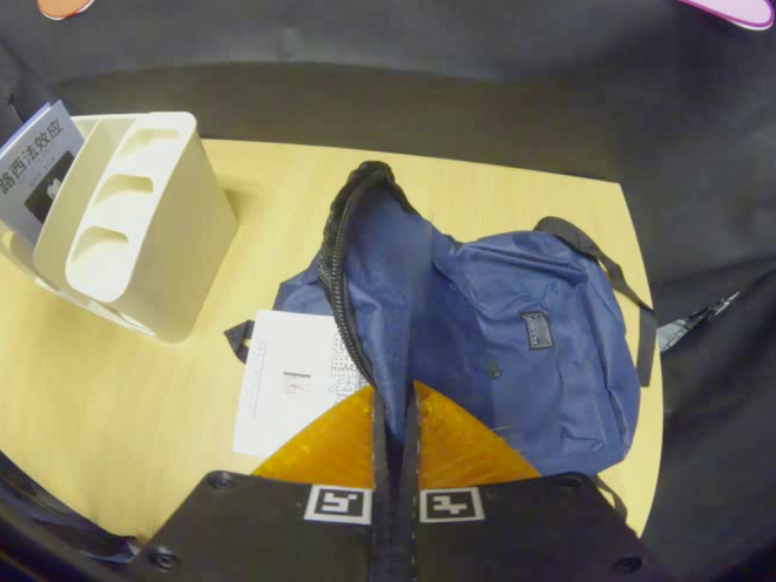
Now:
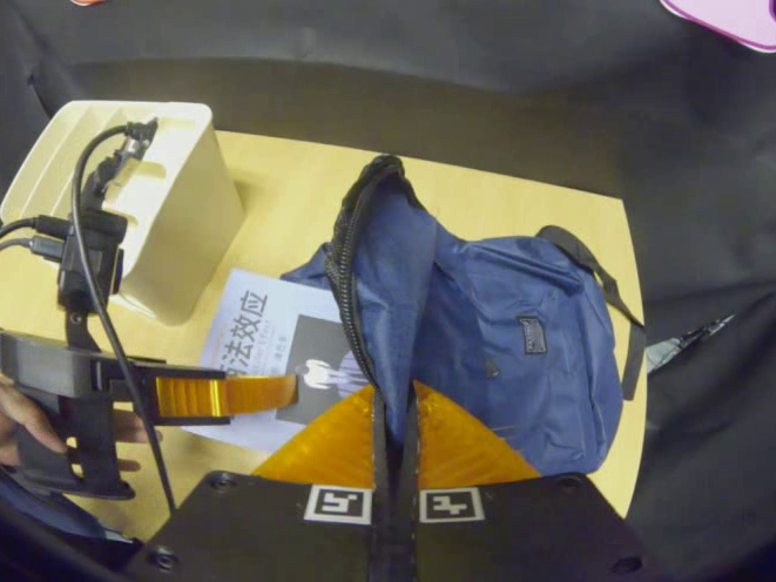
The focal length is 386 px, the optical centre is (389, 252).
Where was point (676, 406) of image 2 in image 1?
[689, 387]
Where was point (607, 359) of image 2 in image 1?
[620, 347]
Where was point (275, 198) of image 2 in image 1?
[267, 205]
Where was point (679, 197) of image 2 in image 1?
[676, 179]
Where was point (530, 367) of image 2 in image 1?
[535, 363]
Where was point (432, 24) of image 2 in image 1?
[416, 16]
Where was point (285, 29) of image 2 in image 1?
[266, 31]
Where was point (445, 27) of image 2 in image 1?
[430, 19]
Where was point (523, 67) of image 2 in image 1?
[512, 55]
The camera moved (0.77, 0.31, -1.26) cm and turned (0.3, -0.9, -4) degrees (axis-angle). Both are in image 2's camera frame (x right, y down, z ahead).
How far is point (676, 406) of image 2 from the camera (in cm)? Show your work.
Same point in image 1: (689, 387)
Lens distortion: too large to triangulate
Depth by eye ≈ 78.8 cm
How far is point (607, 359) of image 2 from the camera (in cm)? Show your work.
Same point in image 1: (620, 347)
Lens distortion: too large to triangulate
Depth by eye ≈ 35.7 cm
